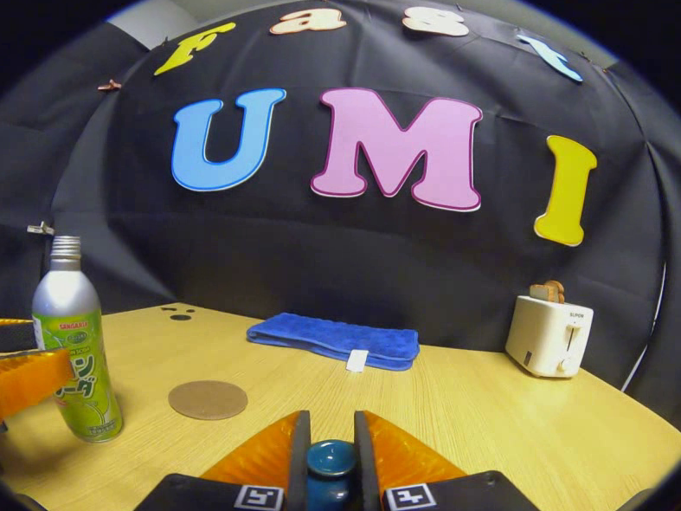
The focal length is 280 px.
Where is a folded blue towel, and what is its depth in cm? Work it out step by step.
Position in the image: (336, 338)
Endpoints: (246, 332), (417, 355)
Apparent size = √((417 − 246)² + (355 − 332)²) = 173 px
True size ≈ 37.6 cm
Distance = focal length × true size / apparent size = 280 × 37.6 / 173 = 60.9 cm
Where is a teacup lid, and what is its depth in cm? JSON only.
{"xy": [330, 461], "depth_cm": 9.6}
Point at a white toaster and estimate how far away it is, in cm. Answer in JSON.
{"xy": [548, 336], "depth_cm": 42.5}
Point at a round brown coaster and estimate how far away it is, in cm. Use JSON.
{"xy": [208, 399], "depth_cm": 29.9}
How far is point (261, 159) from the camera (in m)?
0.585
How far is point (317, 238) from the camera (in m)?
0.650
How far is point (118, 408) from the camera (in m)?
0.183
